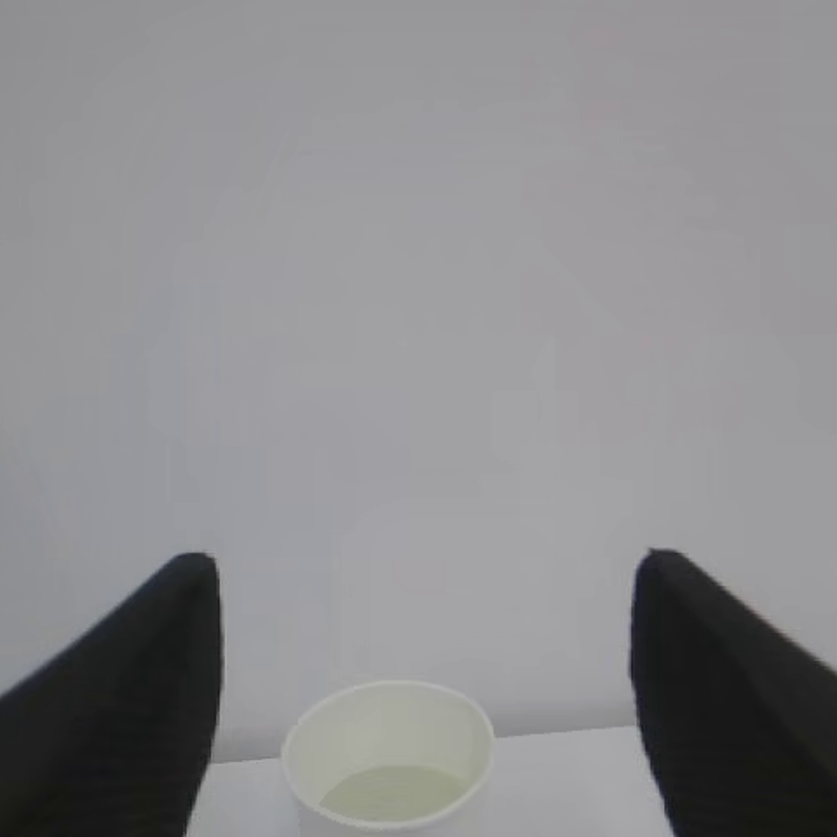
### Which side of the fingers is the cup @ (x=393, y=754) on, and how far over? Report lengths in millimeters.
It's 11 mm to the left.

### How big a vertical shift, in the gripper's frame, aims the gripper at the cup @ (x=393, y=754)? Report lengths in millimeters.
That's 221 mm down, gripper frame.

### How far forward of the tool tip is the cup @ (x=393, y=754), along the tool axis? Report lengths in millimeters.
Still 204 mm.

